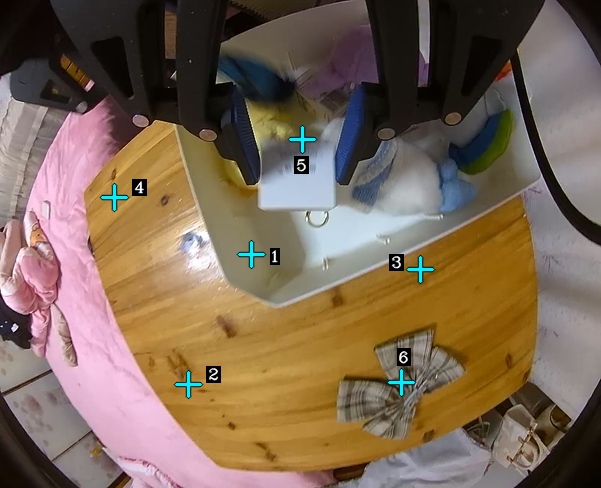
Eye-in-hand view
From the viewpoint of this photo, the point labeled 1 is 209 millimeters away.
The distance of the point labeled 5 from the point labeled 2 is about 394 millimeters.
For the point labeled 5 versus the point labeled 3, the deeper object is the point labeled 3.
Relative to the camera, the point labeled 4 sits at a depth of 288 millimeters.
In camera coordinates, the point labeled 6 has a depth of 228 millimeters.
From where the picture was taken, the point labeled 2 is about 292 millimeters away.
